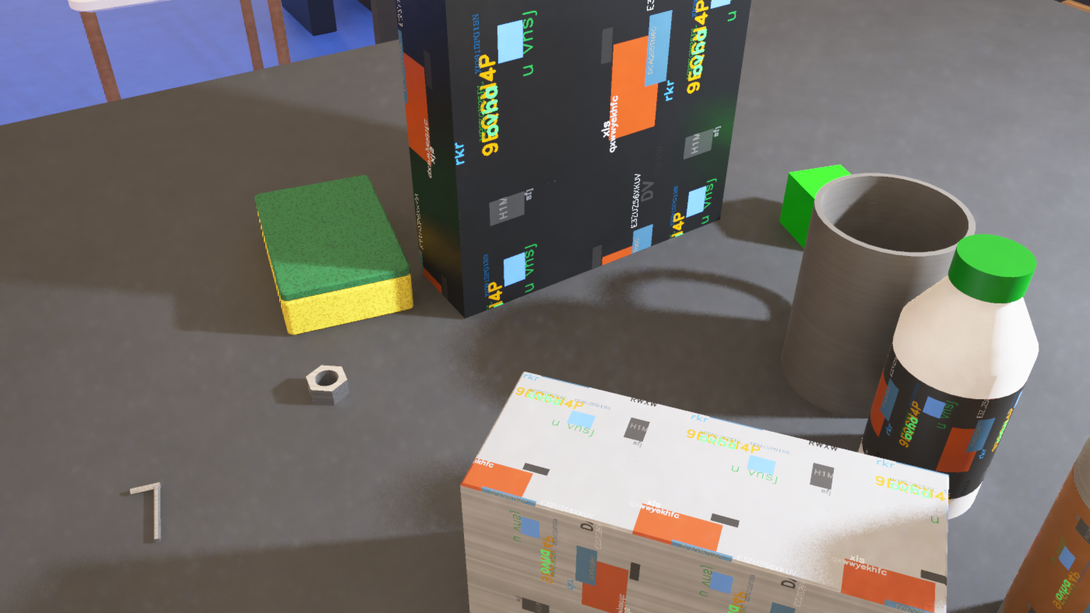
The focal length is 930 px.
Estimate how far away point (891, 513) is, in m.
0.314
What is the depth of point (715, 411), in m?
0.488
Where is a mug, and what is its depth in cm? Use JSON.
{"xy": [864, 281], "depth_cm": 43.7}
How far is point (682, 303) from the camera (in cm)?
56.1
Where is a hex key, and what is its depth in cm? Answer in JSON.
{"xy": [156, 506], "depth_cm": 43.4}
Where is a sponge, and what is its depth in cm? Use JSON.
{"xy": [333, 254], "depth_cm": 54.4}
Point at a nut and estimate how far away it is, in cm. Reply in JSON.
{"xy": [325, 379], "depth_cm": 50.0}
